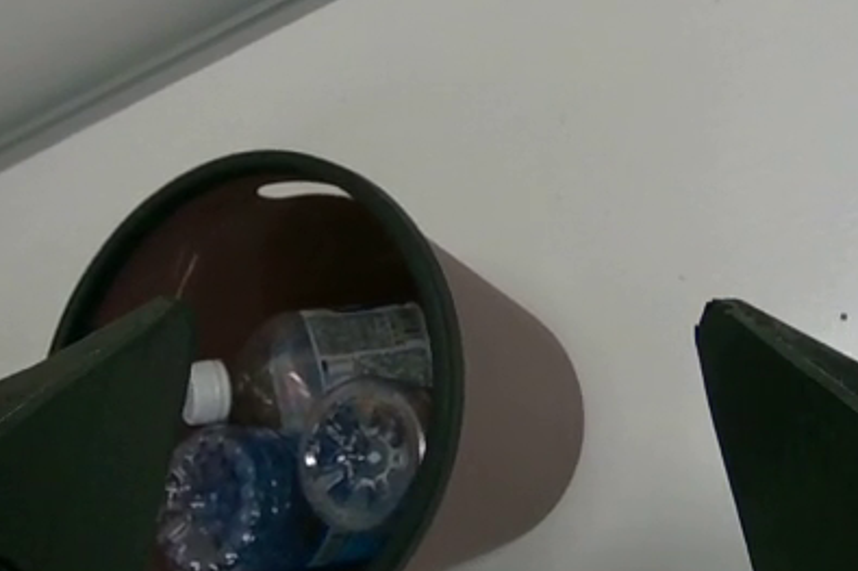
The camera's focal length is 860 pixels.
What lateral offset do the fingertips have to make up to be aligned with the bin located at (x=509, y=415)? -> Around 26 millimetres to the right.
